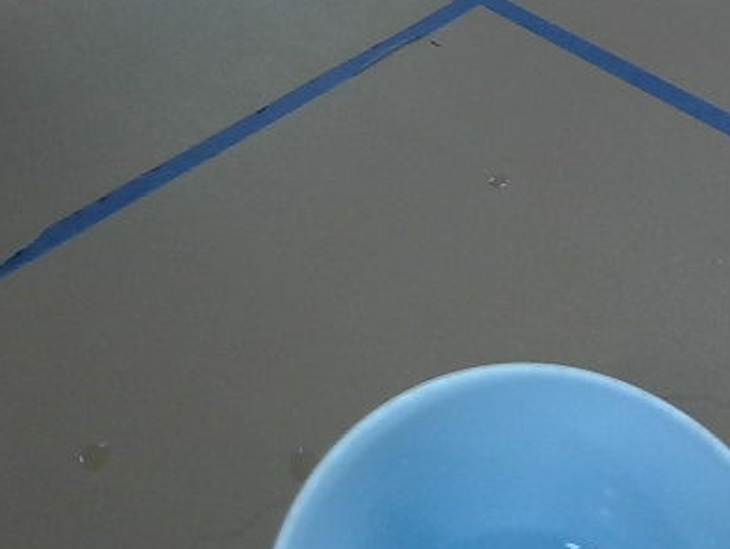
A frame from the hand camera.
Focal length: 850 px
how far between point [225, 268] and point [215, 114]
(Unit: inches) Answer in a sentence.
Point [225, 268] and point [215, 114] sit about 3.1 inches from each other.
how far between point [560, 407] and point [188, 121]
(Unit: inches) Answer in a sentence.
Point [560, 407] and point [188, 121] sit about 8.7 inches from each other.
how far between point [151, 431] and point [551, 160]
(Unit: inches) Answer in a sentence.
Point [151, 431] and point [551, 160] sit about 6.1 inches from each other.
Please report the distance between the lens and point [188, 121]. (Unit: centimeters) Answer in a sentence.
Point [188, 121] appears at a camera distance of 32.4 centimeters.
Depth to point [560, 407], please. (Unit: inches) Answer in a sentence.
The estimated depth of point [560, 407] from the camera is 5.6 inches.
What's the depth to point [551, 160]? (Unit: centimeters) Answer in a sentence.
Point [551, 160] is at a depth of 29.0 centimeters.
